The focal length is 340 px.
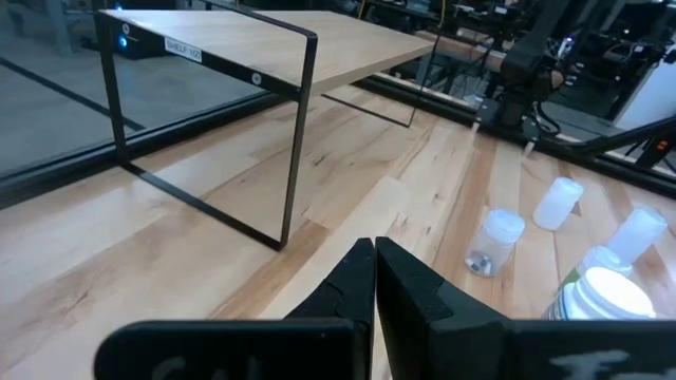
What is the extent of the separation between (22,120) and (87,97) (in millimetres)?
411

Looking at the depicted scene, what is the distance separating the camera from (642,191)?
1.991 ft

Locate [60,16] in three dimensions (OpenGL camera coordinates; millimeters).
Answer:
(-2099, 1329, -2533)

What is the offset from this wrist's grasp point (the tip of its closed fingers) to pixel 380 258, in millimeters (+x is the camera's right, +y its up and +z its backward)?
(0, 2, 21)

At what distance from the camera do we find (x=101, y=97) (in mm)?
2119

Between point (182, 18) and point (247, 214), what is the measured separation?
0.191 meters

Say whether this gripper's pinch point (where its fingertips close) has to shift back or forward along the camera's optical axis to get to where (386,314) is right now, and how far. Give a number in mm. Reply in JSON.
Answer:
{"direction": "back", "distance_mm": 22}

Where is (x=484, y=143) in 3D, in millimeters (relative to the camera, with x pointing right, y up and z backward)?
(269, 96, -643)

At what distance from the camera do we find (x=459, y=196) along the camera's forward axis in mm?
455

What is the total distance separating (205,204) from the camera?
0.337 meters

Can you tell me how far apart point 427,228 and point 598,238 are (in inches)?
9.72

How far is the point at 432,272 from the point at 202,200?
310 mm

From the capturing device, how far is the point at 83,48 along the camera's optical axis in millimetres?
2720

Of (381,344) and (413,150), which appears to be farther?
(413,150)

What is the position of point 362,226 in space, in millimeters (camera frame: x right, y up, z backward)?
(23, -34, -361)

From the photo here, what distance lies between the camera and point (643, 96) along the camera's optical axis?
309.9 cm

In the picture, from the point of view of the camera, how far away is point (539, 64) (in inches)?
23.50

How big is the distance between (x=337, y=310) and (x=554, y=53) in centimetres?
70.4

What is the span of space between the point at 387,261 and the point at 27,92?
272.7 cm

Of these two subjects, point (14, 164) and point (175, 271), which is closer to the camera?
point (175, 271)

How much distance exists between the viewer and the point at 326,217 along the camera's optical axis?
36.0cm

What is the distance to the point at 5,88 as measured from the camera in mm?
1972

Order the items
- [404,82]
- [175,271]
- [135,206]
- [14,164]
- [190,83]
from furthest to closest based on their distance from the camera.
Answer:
[190,83] > [14,164] > [404,82] > [135,206] > [175,271]

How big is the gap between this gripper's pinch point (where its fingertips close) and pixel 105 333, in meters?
0.205

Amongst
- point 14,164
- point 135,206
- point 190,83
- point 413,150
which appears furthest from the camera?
point 190,83

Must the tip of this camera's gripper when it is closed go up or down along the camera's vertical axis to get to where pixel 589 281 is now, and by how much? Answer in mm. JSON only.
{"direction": "down", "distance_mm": 39}
